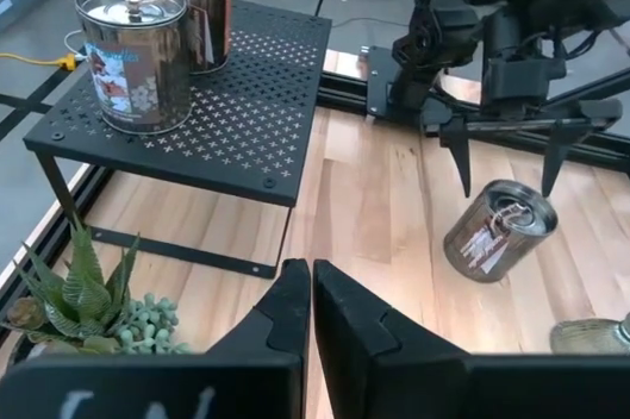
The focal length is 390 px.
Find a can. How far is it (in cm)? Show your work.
Position in the image: (507, 220)
Edge pixels: (457, 270), (537, 191)
Span in the image = sqrt((537 - 457)^2 + (270 - 191)^2) = 112 px
True span ≈ 11.4 cm
Distance = focal length * true span / span in the image = 390 * 11.4 / 112 = 39.7 cm
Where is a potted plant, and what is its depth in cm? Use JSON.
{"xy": [79, 316], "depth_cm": 25.9}
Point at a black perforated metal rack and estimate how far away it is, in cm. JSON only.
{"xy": [232, 154], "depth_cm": 31.4}
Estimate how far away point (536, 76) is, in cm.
36.5
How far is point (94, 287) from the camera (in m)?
0.24
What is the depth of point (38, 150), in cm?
30.4
